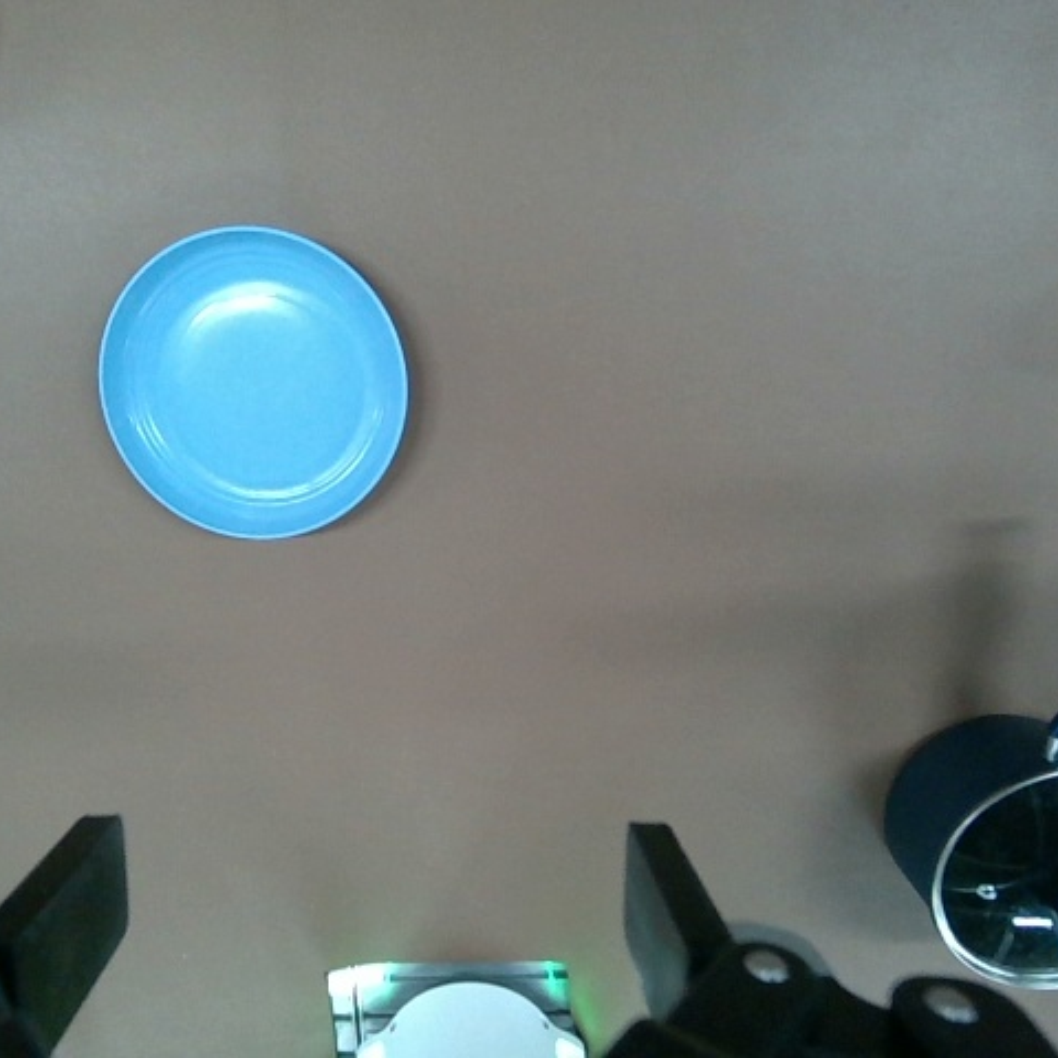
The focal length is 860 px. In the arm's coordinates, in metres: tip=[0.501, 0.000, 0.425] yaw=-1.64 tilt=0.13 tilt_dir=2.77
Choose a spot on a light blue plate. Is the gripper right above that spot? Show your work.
Light blue plate: pixel (254, 382)
Going straight down, the gripper lands at: (442, 466)
Gap right in the image: about -0.122 m
Gap up in the image: about 0.060 m
Image right, in the arm's axes = (cos(yaw), sin(yaw)) = (cos(-1.64), sin(-1.64)) = (-0.069, -0.998)
Image up, in the arm's axes = (-sin(yaw), cos(yaw)) = (0.998, -0.069)
Move = gap right * image right + gap up * image up = -0.122 * (-0.069, -0.998) + 0.060 * (0.998, -0.069) = (0.068, 0.118) m
Goal = tip + move = (0.501, 0.000) + (0.068, 0.118) = (0.569, 0.118) m
Distance to move = sqrt(0.068^2 + 0.118^2) = 0.136 m
Lined up (within 0.02 m)? 0.136 >= 0.02, so no
